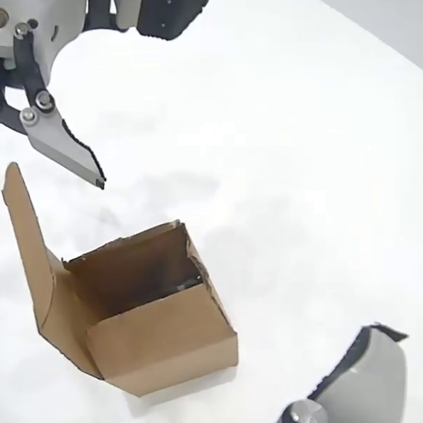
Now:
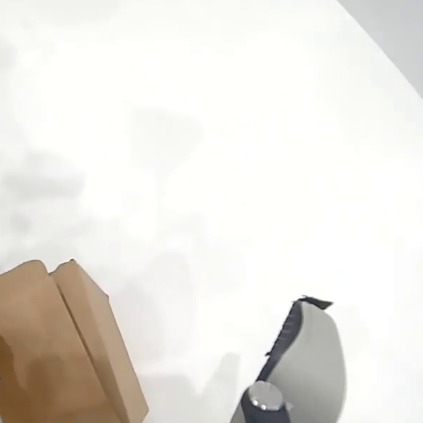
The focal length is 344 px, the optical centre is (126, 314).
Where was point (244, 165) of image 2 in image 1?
[348, 189]
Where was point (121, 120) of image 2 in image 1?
[241, 162]
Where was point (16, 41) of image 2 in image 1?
[158, 113]
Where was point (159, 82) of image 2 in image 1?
[272, 134]
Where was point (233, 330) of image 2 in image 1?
[347, 319]
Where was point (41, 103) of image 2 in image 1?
[177, 153]
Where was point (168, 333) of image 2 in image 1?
[286, 321]
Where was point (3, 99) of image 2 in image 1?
[148, 152]
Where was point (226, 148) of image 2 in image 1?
[331, 177]
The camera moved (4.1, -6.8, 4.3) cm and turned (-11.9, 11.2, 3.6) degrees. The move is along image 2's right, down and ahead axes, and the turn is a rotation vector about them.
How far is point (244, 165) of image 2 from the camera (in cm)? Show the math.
In image 1: (348, 189)
Lens distortion: too large to triangulate
Depth by eye ≈ 23.2 cm
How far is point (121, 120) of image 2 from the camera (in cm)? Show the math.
In image 1: (241, 162)
Lens distortion: small
With the camera's turn undone = (241, 162) rotated by (11.9, -11.2, -3.6) degrees = (167, 70)
Shift in y = 70 − 120 = -50 px
Pixels from centre = 70 − 314 = -244 px
Depth = (focal length × move down − pixels from centre × move ahead) ÷ shift = (344 × (-6.8) − (-244) × 4.3) ÷ (-50) = (-2339.2 − (-1049.2)) ÷ (-50) = -1290 ÷ (-50) = 25.8 cm
